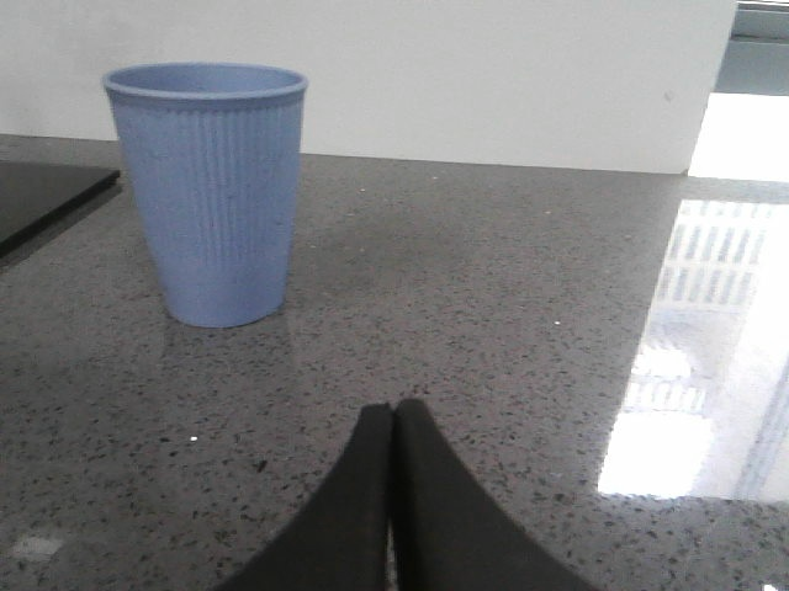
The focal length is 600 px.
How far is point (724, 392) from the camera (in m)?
0.257
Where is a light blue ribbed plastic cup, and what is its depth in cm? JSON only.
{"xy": [210, 132], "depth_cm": 22.2}
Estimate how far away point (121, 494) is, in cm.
19.3
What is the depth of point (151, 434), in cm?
21.7
